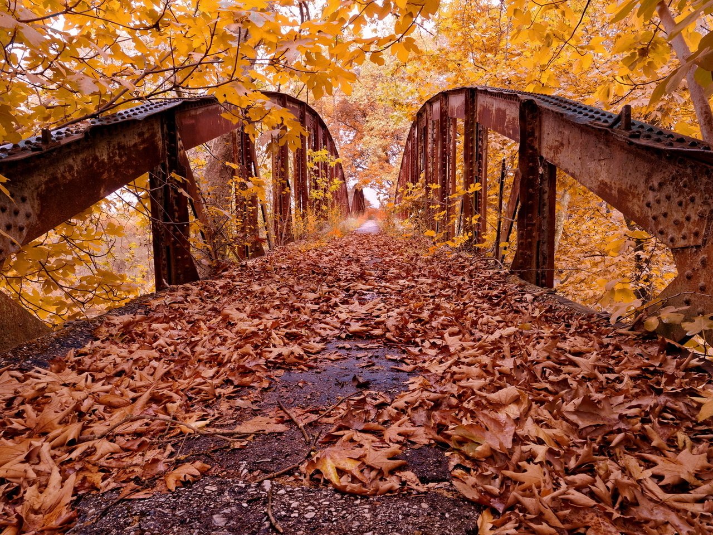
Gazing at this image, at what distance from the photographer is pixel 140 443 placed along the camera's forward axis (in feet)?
4.95

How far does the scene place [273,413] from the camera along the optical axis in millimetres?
1799

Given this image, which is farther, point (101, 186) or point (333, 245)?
point (333, 245)

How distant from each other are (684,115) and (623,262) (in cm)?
275

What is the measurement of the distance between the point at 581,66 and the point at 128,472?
12.6ft

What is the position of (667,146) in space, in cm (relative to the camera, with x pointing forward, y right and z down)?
(207, 158, -61)

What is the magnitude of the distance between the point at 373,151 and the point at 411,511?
110 feet

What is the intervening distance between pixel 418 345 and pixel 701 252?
1543mm

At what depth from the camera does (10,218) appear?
2.19 metres

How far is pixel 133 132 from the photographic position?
3346 millimetres

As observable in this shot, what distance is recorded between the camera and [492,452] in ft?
4.58

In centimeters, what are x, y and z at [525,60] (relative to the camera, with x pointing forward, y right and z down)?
(582, 241, -295)

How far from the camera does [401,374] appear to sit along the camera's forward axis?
2209 mm

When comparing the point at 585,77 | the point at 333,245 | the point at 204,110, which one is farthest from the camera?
the point at 333,245

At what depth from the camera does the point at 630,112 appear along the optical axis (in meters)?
2.34

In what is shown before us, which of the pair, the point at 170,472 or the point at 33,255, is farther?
the point at 33,255

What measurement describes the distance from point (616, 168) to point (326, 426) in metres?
2.23

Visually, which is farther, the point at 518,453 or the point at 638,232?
the point at 638,232

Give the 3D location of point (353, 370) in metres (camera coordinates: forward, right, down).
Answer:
(2.30, -0.01, 0.58)

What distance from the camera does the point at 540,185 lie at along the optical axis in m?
3.63

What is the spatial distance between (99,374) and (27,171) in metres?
1.22

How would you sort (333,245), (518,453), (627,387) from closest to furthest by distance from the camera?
(518,453), (627,387), (333,245)

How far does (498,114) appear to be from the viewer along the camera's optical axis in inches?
173
